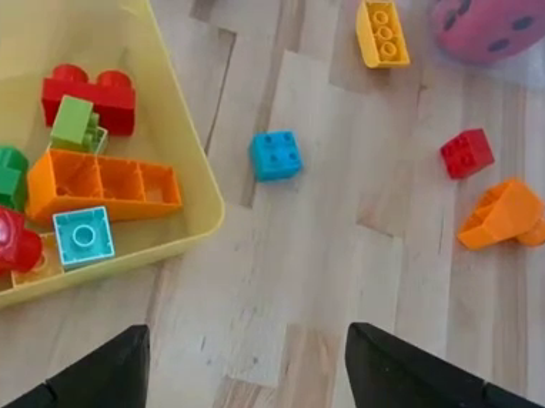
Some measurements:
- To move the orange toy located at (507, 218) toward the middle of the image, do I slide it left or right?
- left
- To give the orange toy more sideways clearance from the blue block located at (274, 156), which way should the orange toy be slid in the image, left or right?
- right
